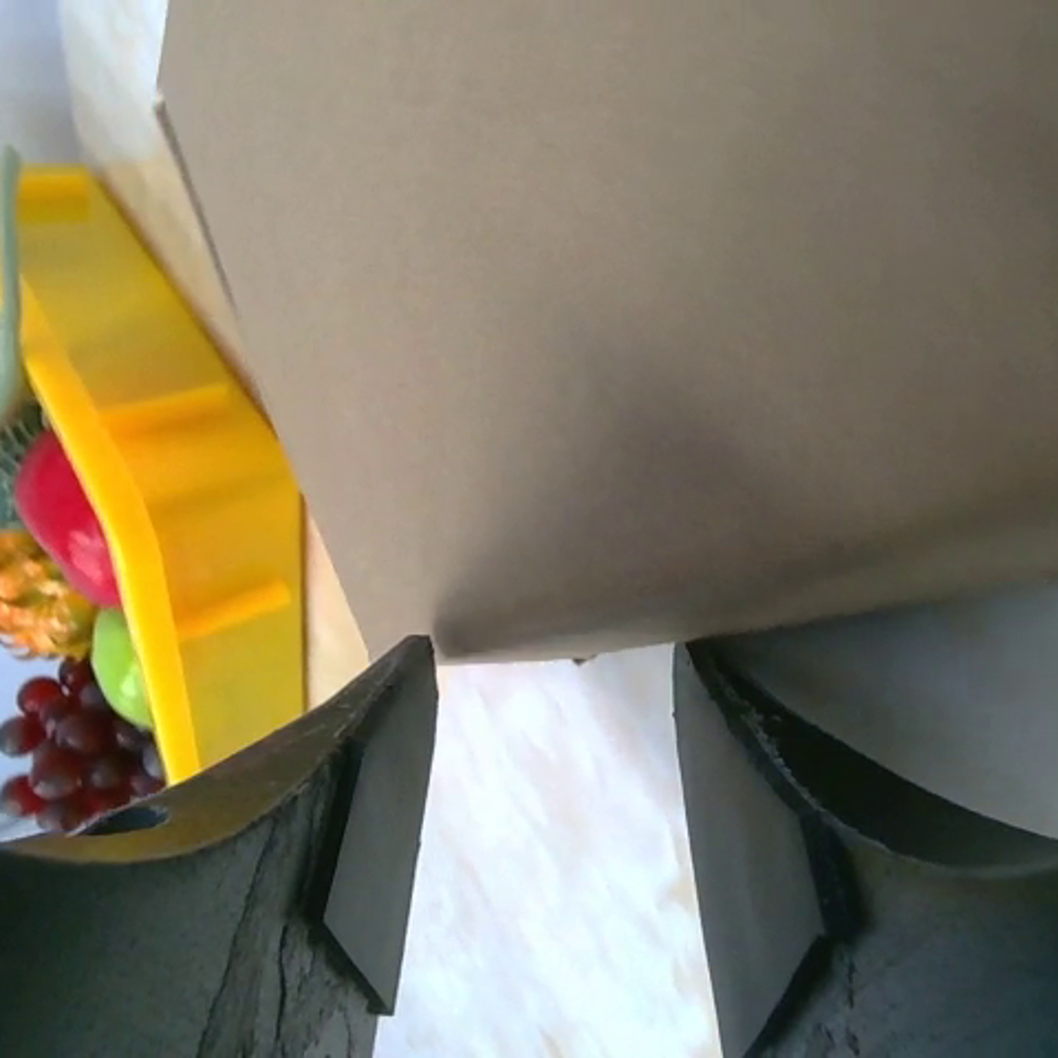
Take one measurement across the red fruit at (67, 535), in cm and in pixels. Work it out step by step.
Real size ≈ 5.4 cm
Opposite edges: (28, 453), (101, 604)
Size in the image = sqrt((101 - 28)^2 + (604 - 453)^2) = 168 px
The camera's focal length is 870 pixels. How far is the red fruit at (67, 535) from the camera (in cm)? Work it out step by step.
Distance from the camera = focal length * real size / size in the image = 870 * 5.4 / 168 = 28.0 cm
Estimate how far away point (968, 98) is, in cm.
7.6
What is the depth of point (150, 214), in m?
0.321
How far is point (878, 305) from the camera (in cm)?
8.7
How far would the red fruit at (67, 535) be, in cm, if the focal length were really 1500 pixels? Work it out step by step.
Distance from the camera = focal length * real size / size in the image = 1500 * 5.4 / 168 = 48.2 cm
